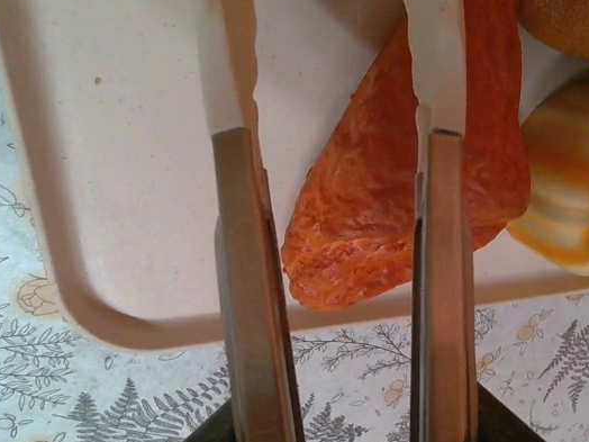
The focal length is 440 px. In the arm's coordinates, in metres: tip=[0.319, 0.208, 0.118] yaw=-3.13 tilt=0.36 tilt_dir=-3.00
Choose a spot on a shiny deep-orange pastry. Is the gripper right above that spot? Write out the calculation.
Shiny deep-orange pastry: pixel (350, 232)
Going straight down, the gripper lands at: (359, 402)
Error right in the image ≈ 0.022 m, after correcting for the viewing angle (in raw pixels, the point is left of the landing spot)
Error up in the image ≈ 0.013 m
Image right, in the arm's axes = (cos(yaw), sin(yaw)) = (cos(-3.13), sin(-3.13)) = (-1.000, -0.012)
Image up, in the arm's axes = (-sin(yaw), cos(yaw)) = (0.012, -1.000)
Move = error right × image right + error up × image up = 0.022 × (-1.000, -0.012) + 0.013 × (0.012, -1.000) = (-0.022, -0.013) m
Goal = tip + move = (0.319, 0.208) + (-0.022, -0.013) = (0.297, 0.195) m
Length of the move = √((-0.022)² + (-0.013)²) = 0.026 m
Lined up (within 0.02 m)? 0.026 ≥ 0.02, so no
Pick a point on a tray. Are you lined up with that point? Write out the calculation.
Tray: pixel (97, 55)
Going straight down, the gripper lands at: (359, 402)
Error right in the image ≈ -0.050 m
Error up in the image ≈ 0.072 m
Image right, in the arm's axes = (cos(yaw), sin(yaw)) = (cos(-3.13), sin(-3.13)) = (-1.000, -0.012)
Image up, in the arm's axes = (-sin(yaw), cos(yaw)) = (0.012, -1.000)
Move = error right × image right + error up × image up = -0.050 × (-1.000, -0.012) + 0.072 × (0.012, -1.000) = (0.051, -0.071) m
Goal = tip + move = (0.319, 0.208) + (0.051, -0.071) = (0.370, 0.137) m
Length of the move = √(0.051² + (-0.071)²) = 0.087 m
Lined up (within 0.02 m)? 0.087 ≥ 0.02, so no
